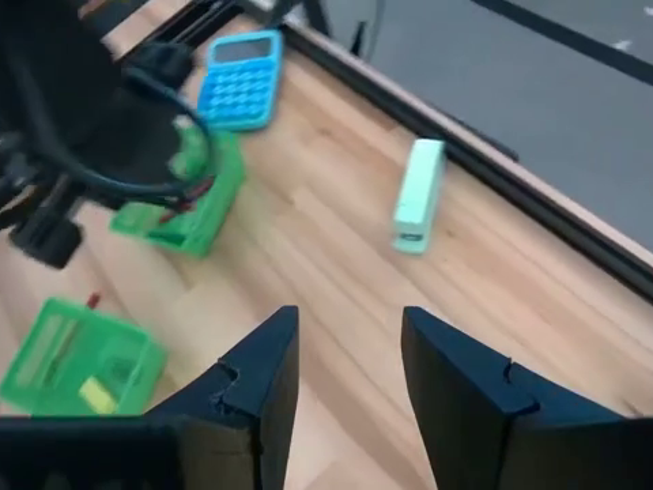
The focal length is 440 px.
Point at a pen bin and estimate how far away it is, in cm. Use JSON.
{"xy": [86, 349], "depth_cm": 51.1}
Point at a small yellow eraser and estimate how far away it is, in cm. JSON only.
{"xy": [94, 394], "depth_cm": 47.7}
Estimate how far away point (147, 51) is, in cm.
32.5
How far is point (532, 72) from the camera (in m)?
1.502
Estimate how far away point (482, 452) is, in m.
0.068
